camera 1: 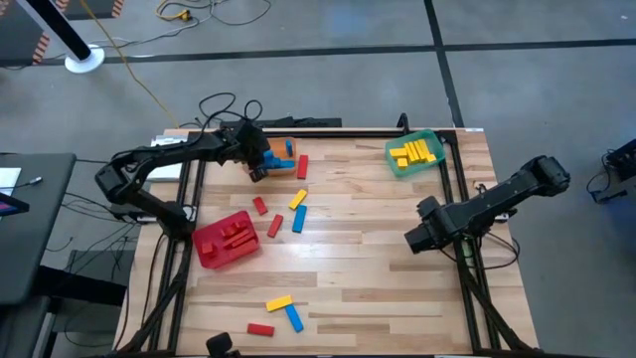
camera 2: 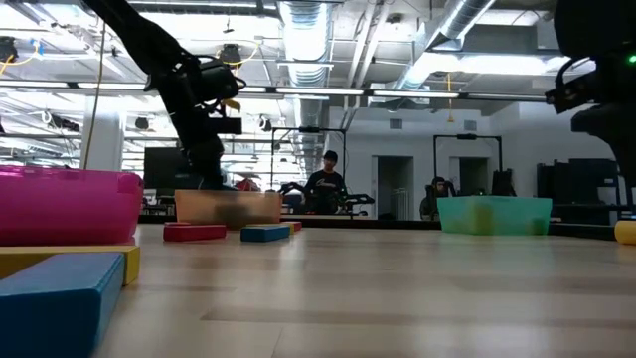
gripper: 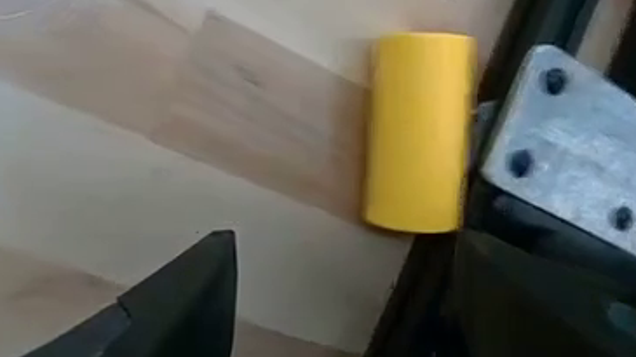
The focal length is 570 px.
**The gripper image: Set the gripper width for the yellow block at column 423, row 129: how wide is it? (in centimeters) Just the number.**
3.2

